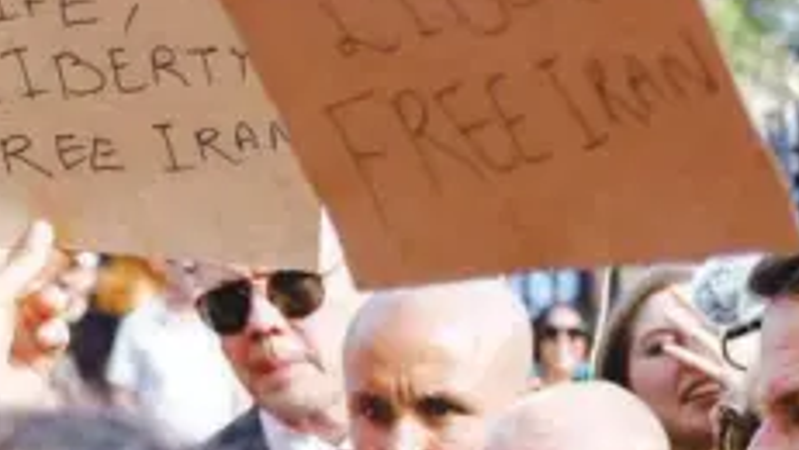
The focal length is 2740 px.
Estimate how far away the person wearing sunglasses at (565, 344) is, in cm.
772.3
